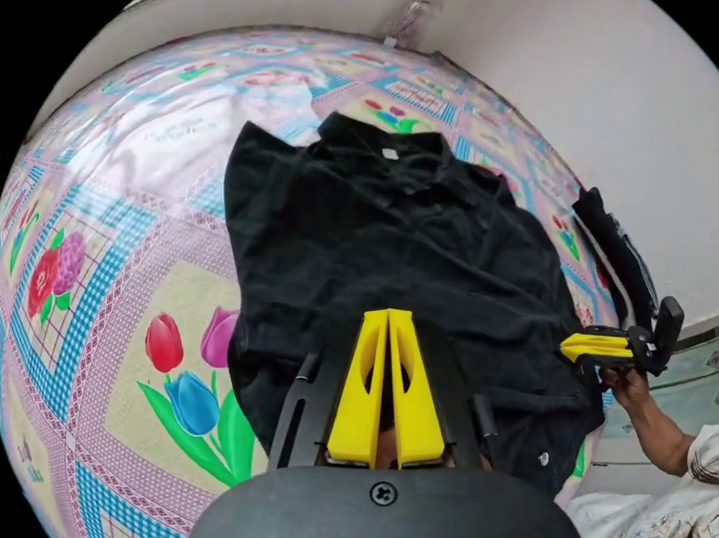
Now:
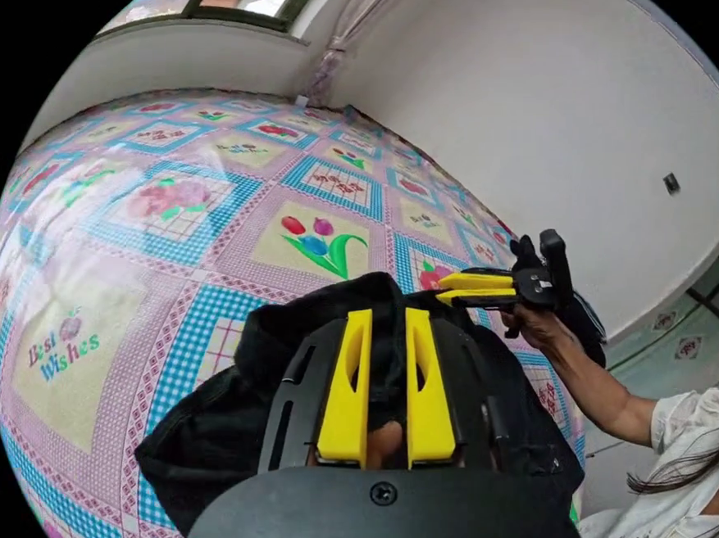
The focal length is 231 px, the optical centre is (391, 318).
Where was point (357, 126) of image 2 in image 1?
[444, 69]
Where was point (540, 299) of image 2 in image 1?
moved
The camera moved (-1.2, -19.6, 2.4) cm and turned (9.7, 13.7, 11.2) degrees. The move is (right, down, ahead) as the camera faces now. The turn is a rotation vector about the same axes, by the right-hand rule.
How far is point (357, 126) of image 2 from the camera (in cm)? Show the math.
In image 1: (444, 69)
Lens distortion: too large to triangulate
Depth ~ 118.0 cm
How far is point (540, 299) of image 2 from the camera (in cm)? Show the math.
In image 1: it moved, so can't triangulate
Depth ~ 31.1 cm
